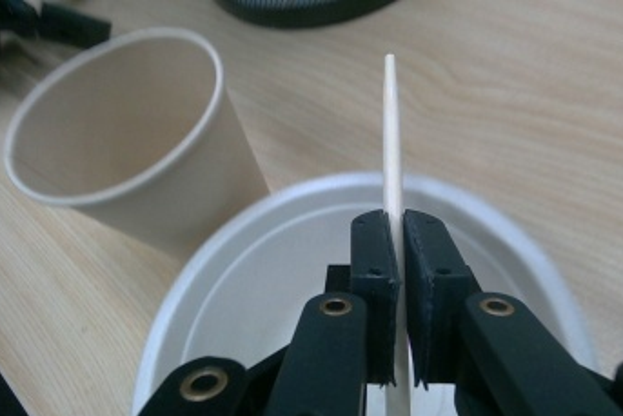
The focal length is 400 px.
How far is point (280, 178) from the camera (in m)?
0.21
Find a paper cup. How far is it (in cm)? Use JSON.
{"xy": [129, 151], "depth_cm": 16.9}
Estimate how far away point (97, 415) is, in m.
0.17
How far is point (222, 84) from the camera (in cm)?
12.6
